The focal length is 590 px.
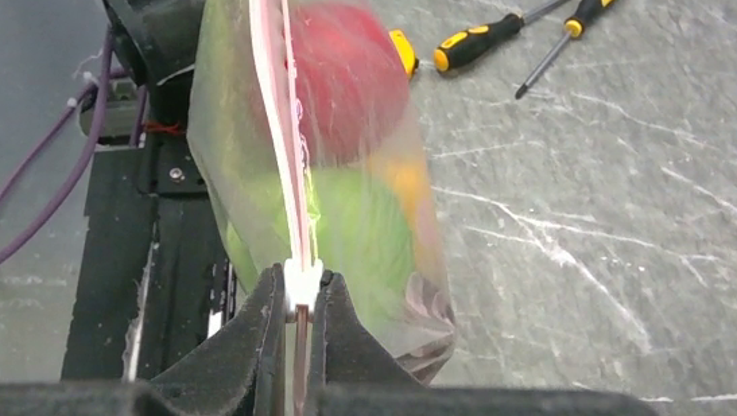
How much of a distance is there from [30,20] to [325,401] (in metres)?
0.681

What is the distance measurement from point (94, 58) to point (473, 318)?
43.3cm

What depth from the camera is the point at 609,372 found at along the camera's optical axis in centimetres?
43.6

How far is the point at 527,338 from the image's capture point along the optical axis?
447mm

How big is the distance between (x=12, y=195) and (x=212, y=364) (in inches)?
19.37

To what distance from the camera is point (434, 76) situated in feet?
1.857

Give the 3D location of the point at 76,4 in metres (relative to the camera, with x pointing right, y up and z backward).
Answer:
(-0.309, 0.215, -0.594)

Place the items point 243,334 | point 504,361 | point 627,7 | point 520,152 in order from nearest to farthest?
1. point 243,334
2. point 504,361
3. point 520,152
4. point 627,7

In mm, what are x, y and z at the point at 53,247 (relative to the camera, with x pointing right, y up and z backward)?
(-260, -32, -462)

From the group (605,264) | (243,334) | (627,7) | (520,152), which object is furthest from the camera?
(627,7)

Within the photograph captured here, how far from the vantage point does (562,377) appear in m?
0.433

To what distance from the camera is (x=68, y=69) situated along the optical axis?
0.553m

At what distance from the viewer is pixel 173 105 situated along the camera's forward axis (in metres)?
0.486

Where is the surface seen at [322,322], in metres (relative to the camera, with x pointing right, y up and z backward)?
(-0.009, -0.021, -0.107)

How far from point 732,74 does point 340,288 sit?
0.587m

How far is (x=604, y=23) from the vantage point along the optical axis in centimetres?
60.6

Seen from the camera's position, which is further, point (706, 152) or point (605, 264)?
point (706, 152)

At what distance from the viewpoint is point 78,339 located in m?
0.426

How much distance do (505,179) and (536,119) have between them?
0.074 metres

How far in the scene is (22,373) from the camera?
0.413m

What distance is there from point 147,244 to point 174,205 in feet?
0.132

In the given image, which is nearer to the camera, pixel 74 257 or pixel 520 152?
pixel 74 257
